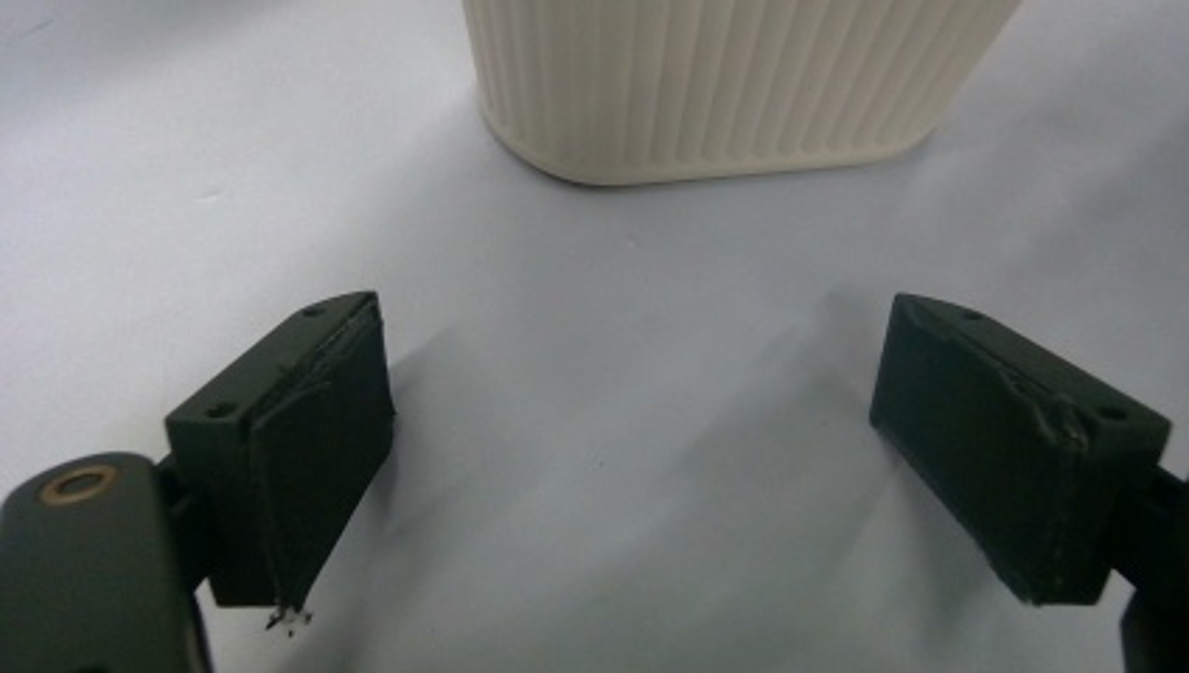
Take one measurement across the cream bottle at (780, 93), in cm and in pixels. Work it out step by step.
True span ≈ 8.9 cm
Edges: (480, 93), (954, 93)
Span in the image = 954 - 480 = 474 px
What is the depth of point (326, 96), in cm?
13.1
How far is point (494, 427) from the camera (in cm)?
10.1
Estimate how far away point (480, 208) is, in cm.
11.9
